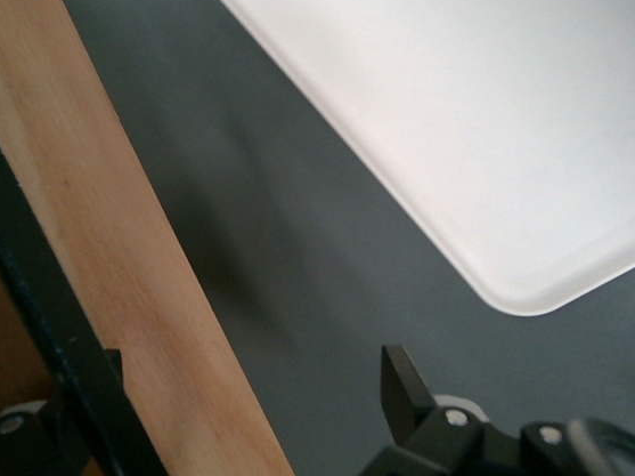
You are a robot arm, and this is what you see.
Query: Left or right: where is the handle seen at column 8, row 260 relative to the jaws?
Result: left
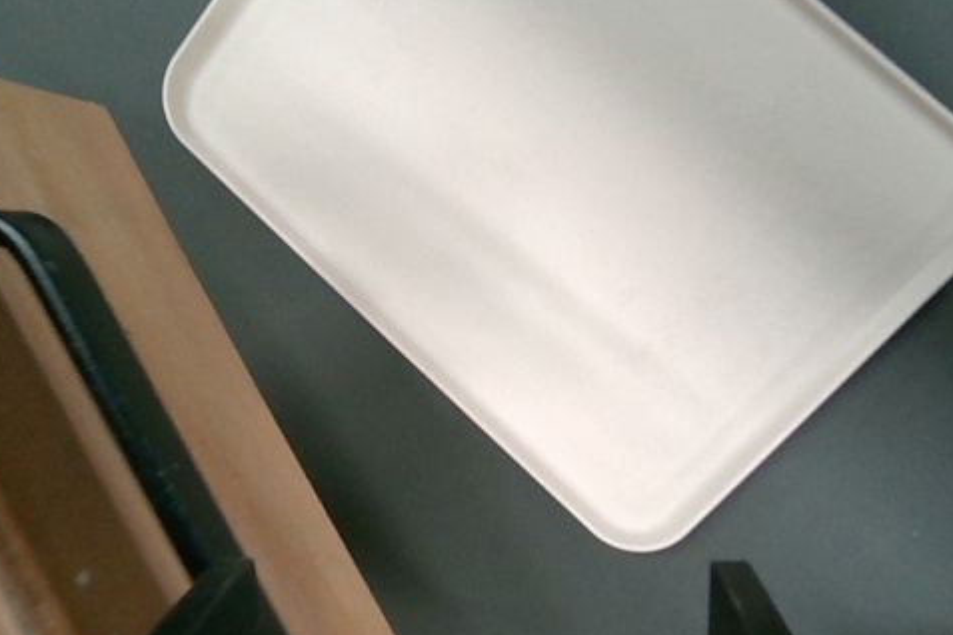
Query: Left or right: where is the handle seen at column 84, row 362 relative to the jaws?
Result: left
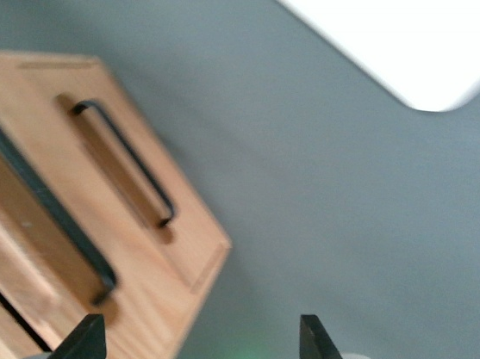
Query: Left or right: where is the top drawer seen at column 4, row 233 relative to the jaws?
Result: left
